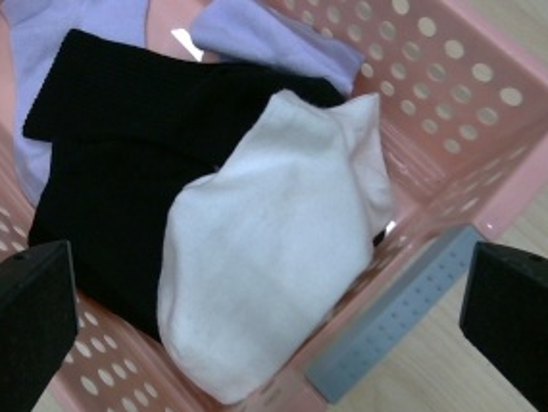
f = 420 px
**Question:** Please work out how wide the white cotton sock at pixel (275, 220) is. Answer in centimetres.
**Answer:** About 7 centimetres

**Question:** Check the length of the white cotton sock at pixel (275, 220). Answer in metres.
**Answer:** About 0.15 metres

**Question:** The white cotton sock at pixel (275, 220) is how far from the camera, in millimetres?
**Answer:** About 176 millimetres

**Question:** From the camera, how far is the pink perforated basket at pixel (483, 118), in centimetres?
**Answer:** About 18 centimetres

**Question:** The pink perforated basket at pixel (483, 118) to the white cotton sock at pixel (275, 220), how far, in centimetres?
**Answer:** About 10 centimetres

